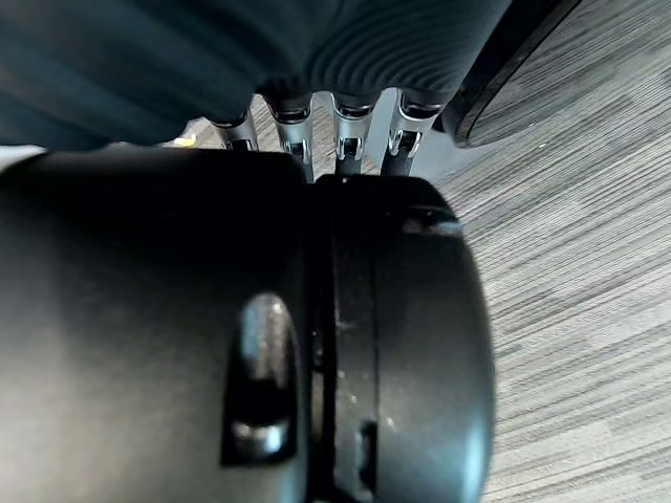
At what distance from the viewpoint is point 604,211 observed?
538 mm

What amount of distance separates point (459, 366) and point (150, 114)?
0.218 ft

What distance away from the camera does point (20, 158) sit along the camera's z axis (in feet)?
0.19

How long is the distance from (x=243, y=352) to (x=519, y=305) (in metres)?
0.67

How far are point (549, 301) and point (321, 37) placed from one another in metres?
0.66

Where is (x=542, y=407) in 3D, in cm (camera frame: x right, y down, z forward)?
(40.6, 25.7, 60.3)

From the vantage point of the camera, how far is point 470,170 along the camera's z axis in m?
0.59

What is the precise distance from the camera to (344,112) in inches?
5.21

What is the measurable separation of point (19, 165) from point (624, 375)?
77.2 cm

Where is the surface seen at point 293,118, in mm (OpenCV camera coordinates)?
(-10, -55, 123)

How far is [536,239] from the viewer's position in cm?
57.9

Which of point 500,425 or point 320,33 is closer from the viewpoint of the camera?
point 320,33

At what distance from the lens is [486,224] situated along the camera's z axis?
1.954 ft

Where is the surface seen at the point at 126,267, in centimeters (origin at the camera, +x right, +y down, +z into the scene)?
(-2.9, 0.0, 4.9)

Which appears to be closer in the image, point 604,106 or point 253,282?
point 253,282

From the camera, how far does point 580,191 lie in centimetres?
54.5

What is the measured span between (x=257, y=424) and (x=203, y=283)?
0.068 ft

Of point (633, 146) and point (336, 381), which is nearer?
point (336, 381)

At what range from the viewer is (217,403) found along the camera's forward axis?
0.05m

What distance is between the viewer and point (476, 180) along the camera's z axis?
0.59 metres

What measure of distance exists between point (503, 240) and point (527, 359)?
0.22 metres
